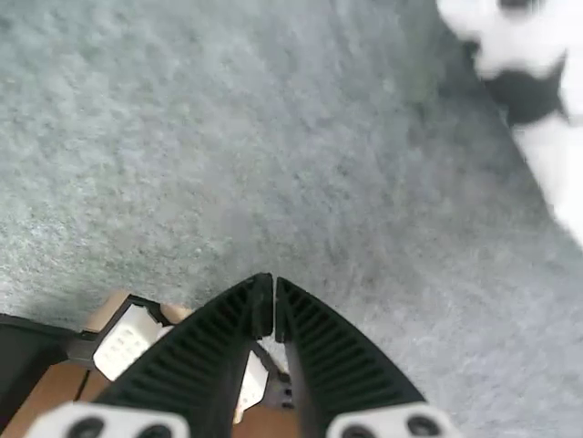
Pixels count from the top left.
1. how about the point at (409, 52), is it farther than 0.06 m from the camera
yes
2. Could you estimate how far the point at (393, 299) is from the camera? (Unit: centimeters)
21.5 cm
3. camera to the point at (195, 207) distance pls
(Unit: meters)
0.197 m
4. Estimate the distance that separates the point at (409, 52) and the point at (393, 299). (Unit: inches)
4.9 in
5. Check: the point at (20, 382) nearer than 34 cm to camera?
yes
